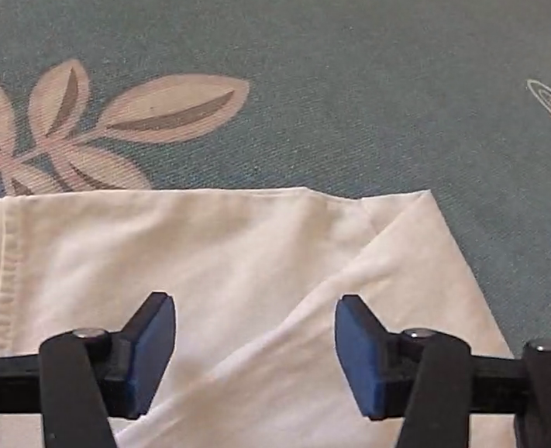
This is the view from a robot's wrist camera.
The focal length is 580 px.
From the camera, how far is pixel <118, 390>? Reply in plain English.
0.10 m from the camera.
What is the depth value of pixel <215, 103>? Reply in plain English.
Close to 0.23 m.
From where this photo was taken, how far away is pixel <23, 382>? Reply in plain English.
Around 0.09 m.
